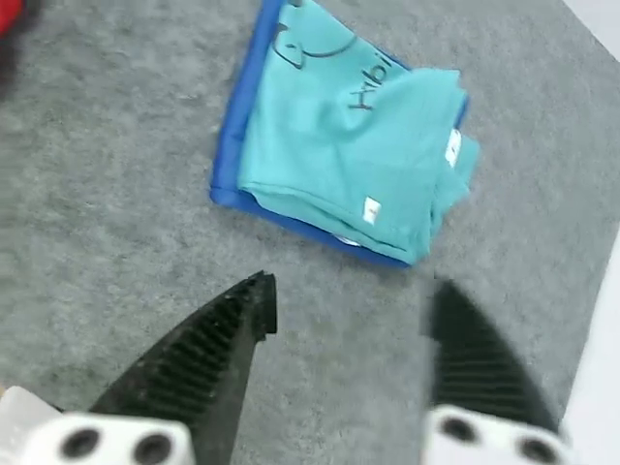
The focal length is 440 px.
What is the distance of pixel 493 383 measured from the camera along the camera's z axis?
8.9 centimetres

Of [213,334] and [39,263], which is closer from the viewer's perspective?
[213,334]

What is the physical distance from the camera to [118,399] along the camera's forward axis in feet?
0.274

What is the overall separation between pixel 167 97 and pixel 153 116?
0.053 feet

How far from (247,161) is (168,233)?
7.4cm

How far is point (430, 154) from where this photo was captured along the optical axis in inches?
13.04

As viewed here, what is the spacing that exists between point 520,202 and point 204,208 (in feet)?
0.998

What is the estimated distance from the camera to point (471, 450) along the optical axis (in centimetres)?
7.1

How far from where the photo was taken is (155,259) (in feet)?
0.941

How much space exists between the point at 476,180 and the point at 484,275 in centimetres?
8.8

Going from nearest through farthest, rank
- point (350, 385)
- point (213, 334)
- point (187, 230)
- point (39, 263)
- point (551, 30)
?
point (213, 334) < point (39, 263) < point (187, 230) < point (350, 385) < point (551, 30)

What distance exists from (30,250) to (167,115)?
11.6 cm

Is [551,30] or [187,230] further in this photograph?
[551,30]

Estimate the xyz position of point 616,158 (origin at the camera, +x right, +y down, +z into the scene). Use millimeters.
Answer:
(342, -77, 484)

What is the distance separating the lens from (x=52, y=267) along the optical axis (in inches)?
10.35

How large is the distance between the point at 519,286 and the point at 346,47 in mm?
281

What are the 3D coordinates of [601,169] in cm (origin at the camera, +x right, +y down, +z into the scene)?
(31.7, -6.3, 47.3)

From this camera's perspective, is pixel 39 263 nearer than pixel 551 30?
Yes

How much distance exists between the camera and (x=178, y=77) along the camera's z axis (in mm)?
292

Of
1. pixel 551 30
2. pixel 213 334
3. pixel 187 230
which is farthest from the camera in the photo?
pixel 551 30

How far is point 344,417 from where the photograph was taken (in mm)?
349

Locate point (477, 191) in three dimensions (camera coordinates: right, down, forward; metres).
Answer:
(0.157, -0.034, 0.403)

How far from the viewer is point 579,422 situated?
1.501ft
